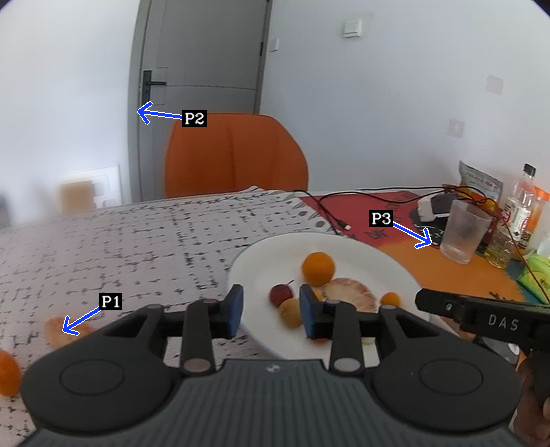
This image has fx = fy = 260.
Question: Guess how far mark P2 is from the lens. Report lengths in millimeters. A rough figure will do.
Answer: 1267 millimetres

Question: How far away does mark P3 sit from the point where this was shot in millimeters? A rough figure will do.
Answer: 443 millimetres

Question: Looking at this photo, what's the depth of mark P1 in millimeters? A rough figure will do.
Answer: 157 millimetres

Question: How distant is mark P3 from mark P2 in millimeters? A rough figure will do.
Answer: 1574 millimetres

